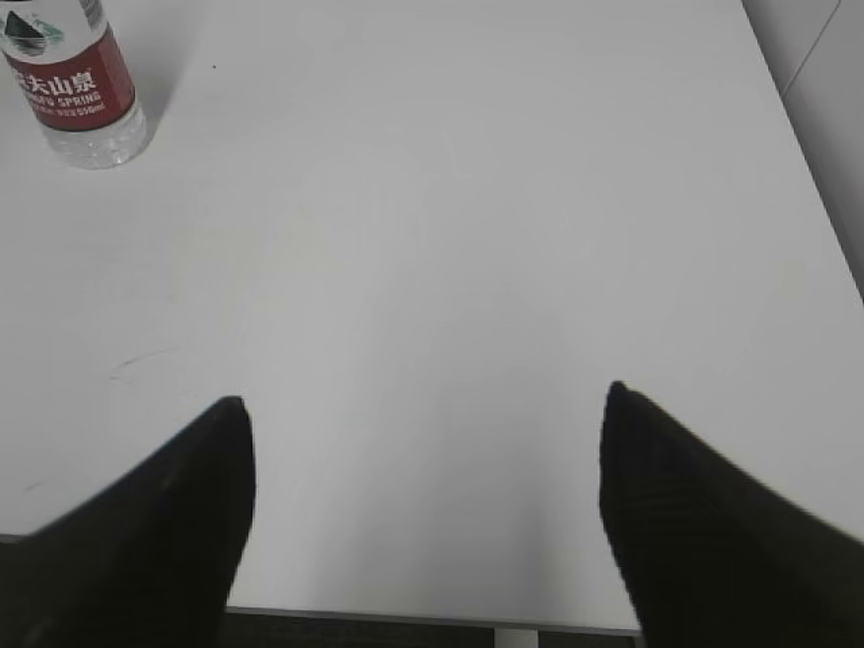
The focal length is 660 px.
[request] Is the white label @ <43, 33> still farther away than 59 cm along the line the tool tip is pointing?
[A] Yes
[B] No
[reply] B
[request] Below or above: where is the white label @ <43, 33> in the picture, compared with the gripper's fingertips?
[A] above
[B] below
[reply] A
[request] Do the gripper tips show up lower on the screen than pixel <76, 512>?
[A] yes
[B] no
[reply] B
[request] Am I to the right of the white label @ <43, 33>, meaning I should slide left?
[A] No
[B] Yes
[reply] B
